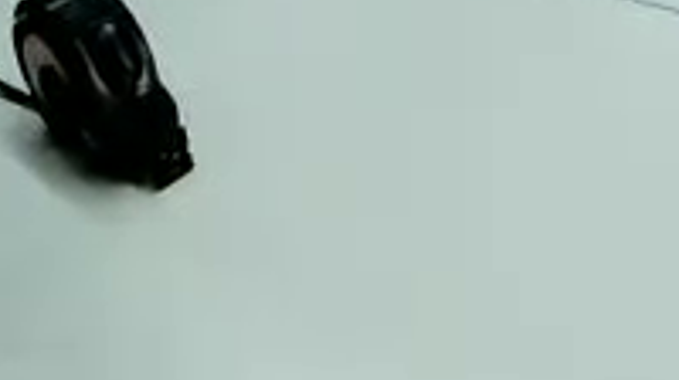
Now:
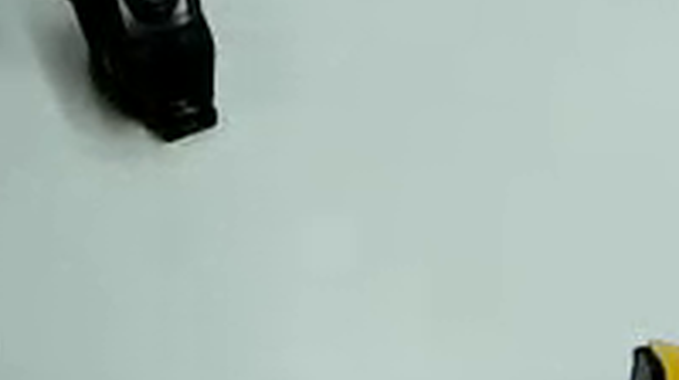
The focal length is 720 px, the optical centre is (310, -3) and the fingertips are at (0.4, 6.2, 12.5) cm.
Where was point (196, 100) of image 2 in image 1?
[175, 150]
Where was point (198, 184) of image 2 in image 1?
[197, 217]
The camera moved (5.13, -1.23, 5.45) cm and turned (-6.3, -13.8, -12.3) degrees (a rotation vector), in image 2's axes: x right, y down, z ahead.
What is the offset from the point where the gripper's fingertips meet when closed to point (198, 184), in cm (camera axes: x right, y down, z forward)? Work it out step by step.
In image 1: (197, 217)
Lens distortion: small
With the camera's turn undone = (197, 217) rotated by (6.3, 13.8, 12.3) degrees = (337, 121)
Parallax in x = 337 - 198 = 139 px
Pixels from centre = 337 - 310 = 27 px
Depth = (focal length * move right - pixels from centre * move ahead) / parallax = (720 * 5.13 - 27 * 5.45) / 139 = (3693.6 - 147.15) / 139 = 3546.45 / 139 = 25.5 cm
Right of the camera: about -4.1 cm
Down from the camera: about 6.9 cm
From the fingertips = (right, down, depth) - fingertips = (-4.1, 6.9, 25.5) - (0.4, 6.2, 12.5) = (-4.5, 0.7, 13.0) cm
Between the fingers? no
